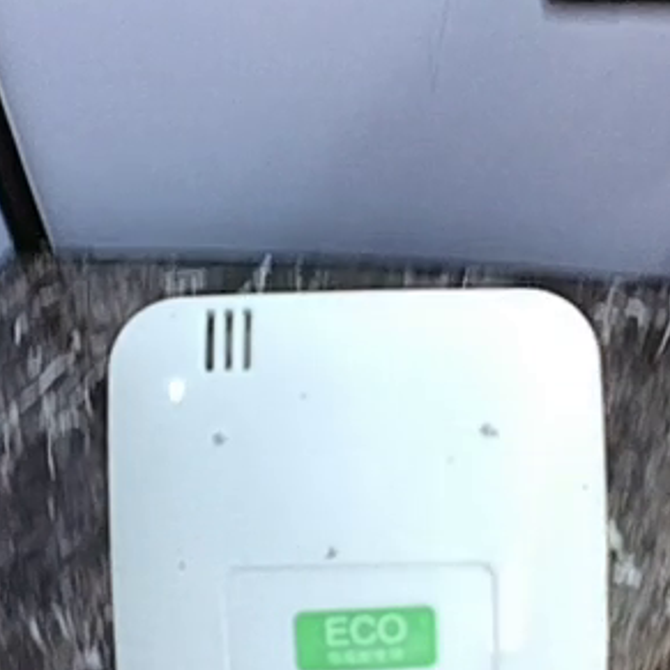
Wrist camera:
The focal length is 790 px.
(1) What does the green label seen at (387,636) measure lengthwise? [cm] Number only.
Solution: 1.5
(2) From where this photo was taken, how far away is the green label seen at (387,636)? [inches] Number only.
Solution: 3.1
